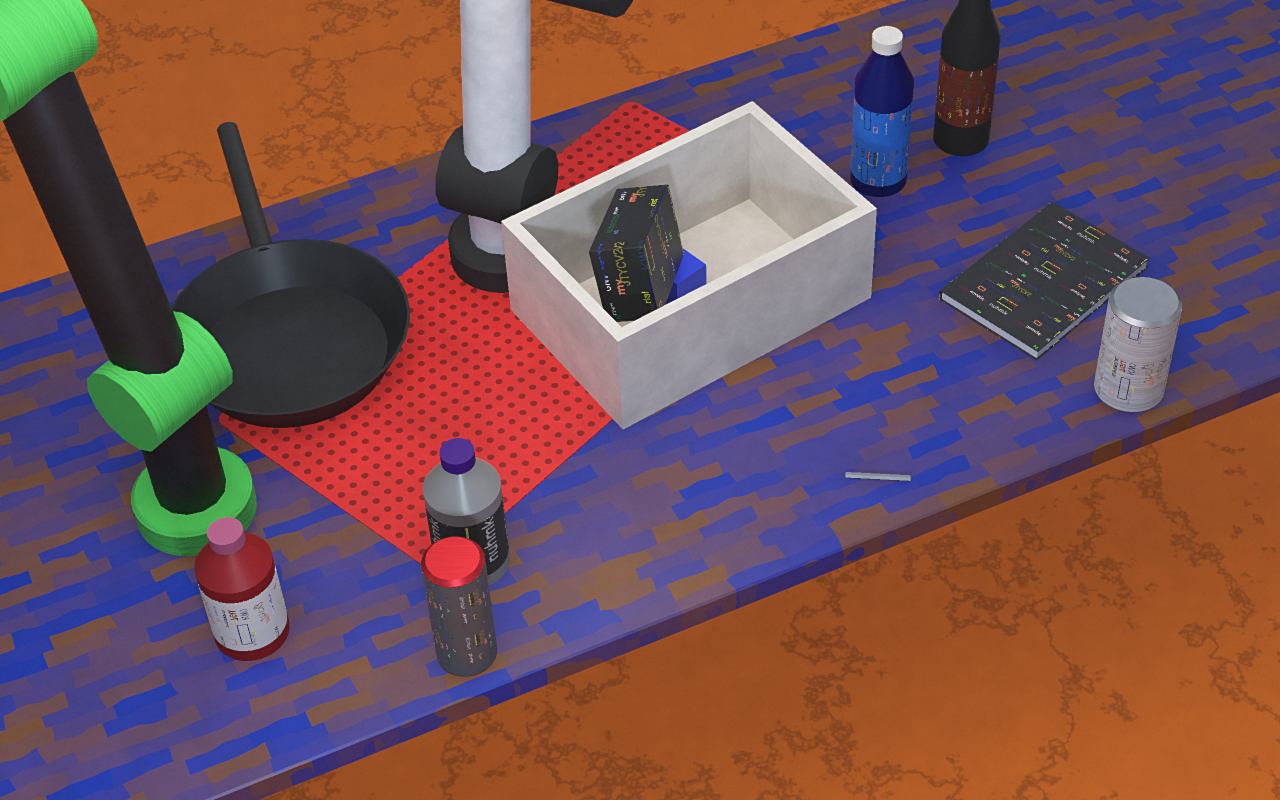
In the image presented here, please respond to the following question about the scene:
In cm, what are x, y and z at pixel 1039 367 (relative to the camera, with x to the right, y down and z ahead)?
(38.6, -3.1, 210.4)

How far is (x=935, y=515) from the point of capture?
1.990m

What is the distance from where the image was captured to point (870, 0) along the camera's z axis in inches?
137.00

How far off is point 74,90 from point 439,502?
0.459 meters

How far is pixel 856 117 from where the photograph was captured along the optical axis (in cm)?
222.1

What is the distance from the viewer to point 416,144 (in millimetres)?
3277

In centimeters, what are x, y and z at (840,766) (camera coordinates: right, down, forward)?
(23.1, 42.2, 250.8)

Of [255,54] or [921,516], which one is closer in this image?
[921,516]

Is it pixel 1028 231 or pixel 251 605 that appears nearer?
pixel 251 605

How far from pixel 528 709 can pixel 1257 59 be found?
3.662 ft

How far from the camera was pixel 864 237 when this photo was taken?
210.4 centimetres

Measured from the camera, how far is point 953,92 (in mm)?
2258

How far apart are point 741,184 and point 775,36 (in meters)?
1.229

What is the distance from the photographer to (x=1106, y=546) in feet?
8.901

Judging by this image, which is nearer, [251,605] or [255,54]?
[251,605]

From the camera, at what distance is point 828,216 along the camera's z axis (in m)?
2.147

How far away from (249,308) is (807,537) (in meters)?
0.624
